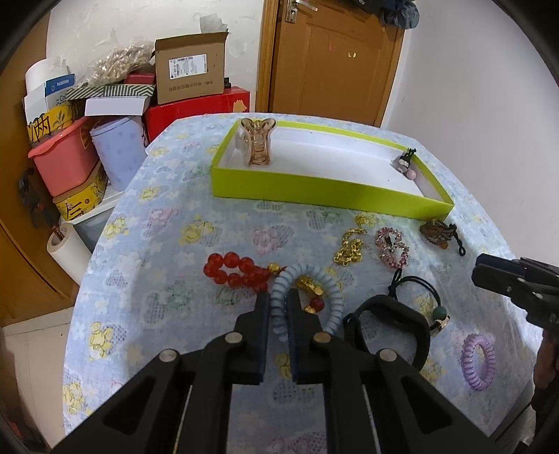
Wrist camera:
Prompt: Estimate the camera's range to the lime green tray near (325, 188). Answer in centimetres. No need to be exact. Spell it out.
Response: Nineteen centimetres

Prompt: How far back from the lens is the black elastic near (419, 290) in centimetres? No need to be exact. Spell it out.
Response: Fifteen centimetres

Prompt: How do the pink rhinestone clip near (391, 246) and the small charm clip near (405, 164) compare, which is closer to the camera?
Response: The pink rhinestone clip

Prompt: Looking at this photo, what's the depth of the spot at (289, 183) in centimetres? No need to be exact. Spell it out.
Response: Nineteen centimetres

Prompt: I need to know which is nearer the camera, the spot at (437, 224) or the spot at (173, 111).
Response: The spot at (437, 224)

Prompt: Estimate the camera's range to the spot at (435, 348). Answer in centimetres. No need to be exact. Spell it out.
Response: Eleven centimetres

